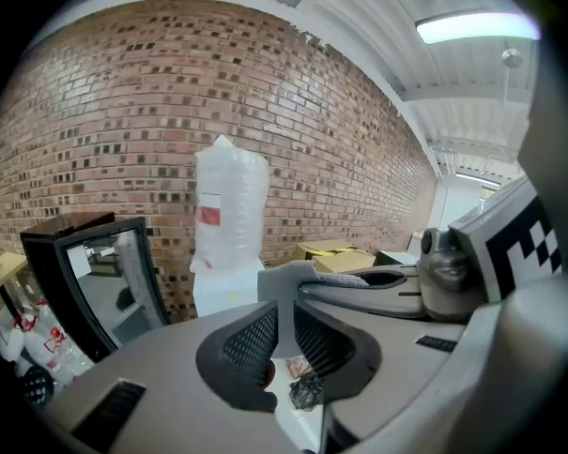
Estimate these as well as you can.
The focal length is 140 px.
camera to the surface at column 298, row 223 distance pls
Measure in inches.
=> The depth is 39.6in.
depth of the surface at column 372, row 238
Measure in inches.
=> I'd say 64.0in.
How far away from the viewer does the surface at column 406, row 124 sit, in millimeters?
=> Looks like 1412mm.
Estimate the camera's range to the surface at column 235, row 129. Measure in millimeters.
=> The depth is 645mm.
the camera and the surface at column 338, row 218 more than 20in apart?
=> yes
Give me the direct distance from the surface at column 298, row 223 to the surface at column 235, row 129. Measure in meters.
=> Straight line: 0.709m.
